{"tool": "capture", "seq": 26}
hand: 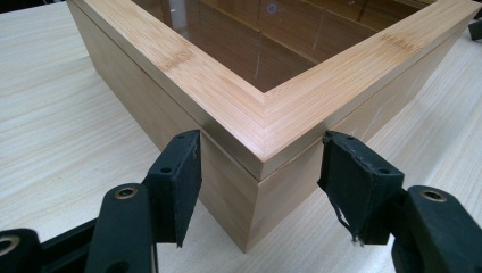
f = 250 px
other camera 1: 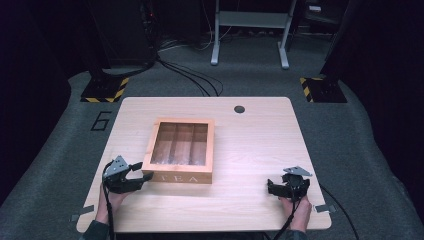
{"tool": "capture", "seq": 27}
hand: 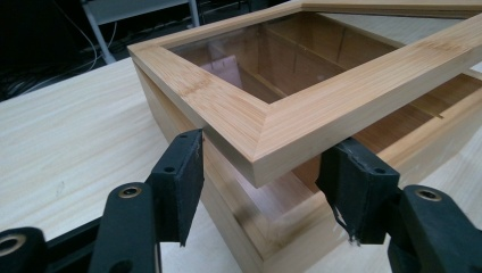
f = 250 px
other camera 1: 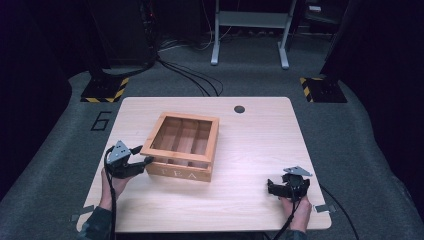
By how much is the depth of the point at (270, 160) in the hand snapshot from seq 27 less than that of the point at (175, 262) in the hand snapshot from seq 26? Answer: 0.060 meters
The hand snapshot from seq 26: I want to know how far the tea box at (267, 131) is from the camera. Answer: 0.080 meters
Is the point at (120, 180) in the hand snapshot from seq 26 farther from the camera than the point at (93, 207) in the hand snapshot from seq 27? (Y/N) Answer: N
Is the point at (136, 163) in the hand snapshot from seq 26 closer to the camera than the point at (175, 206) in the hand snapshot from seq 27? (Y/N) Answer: N
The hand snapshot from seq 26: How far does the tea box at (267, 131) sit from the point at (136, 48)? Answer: 0.073 meters
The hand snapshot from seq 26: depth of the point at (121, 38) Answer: 0.122 meters
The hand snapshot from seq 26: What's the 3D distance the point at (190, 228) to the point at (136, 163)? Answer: 0.066 meters
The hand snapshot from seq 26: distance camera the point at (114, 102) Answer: 0.222 meters
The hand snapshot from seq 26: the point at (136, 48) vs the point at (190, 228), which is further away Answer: the point at (190, 228)
